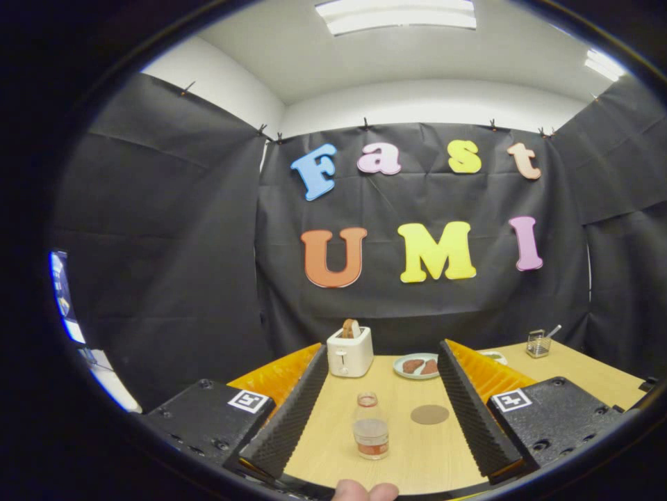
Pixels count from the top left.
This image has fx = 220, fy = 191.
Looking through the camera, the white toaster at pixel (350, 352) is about 0.681 m away.
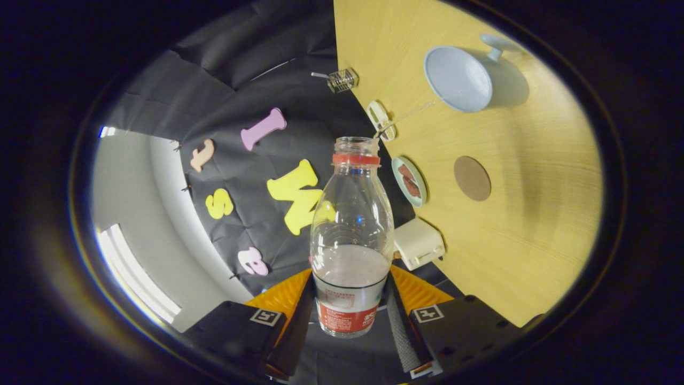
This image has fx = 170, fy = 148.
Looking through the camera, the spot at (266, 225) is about 0.844 m away.
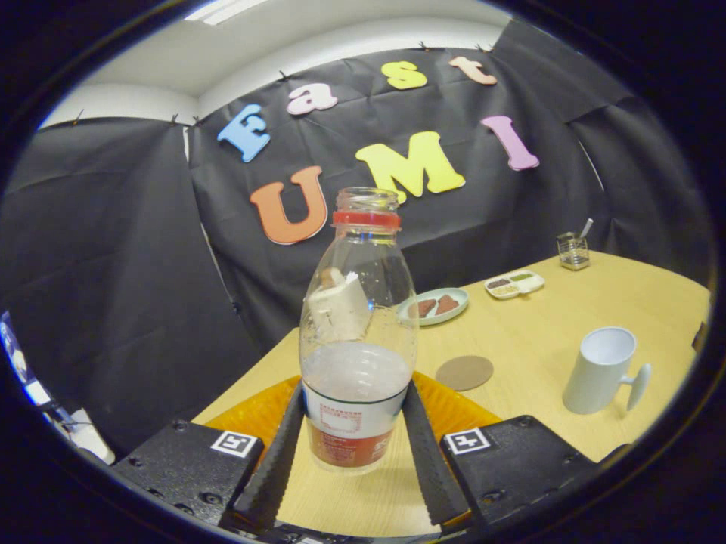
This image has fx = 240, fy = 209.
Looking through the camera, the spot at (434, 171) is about 0.822 m away.
